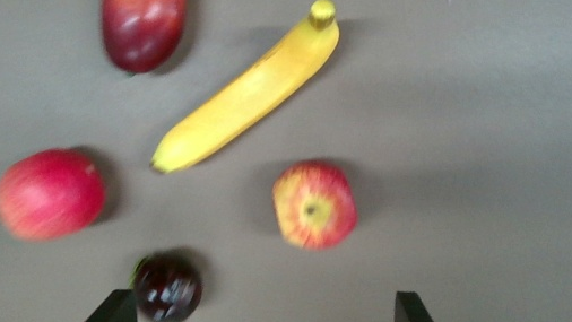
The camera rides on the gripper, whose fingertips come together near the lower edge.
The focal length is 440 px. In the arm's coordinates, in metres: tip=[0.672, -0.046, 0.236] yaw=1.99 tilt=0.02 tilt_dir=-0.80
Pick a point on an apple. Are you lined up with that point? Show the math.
Apple: at (314, 203)
Spot straight below the gripper: (284, 207)
Gap right in the image ≈ 0.023 m
Gap up in the image ≈ 0.003 m
Image right, in the arm's axes = (cos(yaw), sin(yaw)) = (cos(1.99), sin(1.99)) = (-0.407, 0.913)
Image up, in the arm's axes = (-sin(yaw), cos(yaw)) = (-0.913, -0.407)
Move = gap right * image right + gap up * image up = 0.023 * (-0.407, 0.913) + 0.003 * (-0.913, -0.407) = (-0.012, 0.020) m
Target = tip + move = (0.672, -0.046) + (-0.012, 0.020) = (0.660, -0.026) m
Length of the move = sqrt((-0.012)^2 + 0.020^2) = 0.023 m
Lined up (within 0.02 m)? 0.023 >= 0.02, so no
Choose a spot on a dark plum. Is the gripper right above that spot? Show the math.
Dark plum: at (166, 288)
Spot straight below the gripper: (284, 207)
Gap right in the image ≈ -0.101 m
Gap up in the image ≈ -0.071 m
Image right, in the arm's axes = (cos(yaw), sin(yaw)) = (cos(1.99), sin(1.99)) = (-0.407, 0.913)
Image up, in the arm's axes = (-sin(yaw), cos(yaw)) = (-0.913, -0.407)
Move = gap right * image right + gap up * image up = -0.101 * (-0.407, 0.913) + (-0.071) * (-0.913, -0.407) = (0.106, -0.063) m
Target = tip + move = (0.672, -0.046) + (0.106, -0.063) = (0.778, -0.109) m
Length of the move = sqrt(0.106^2 + (-0.063)^2) = 0.123 m
Lined up (within 0.02 m)? 0.123 >= 0.02, so no
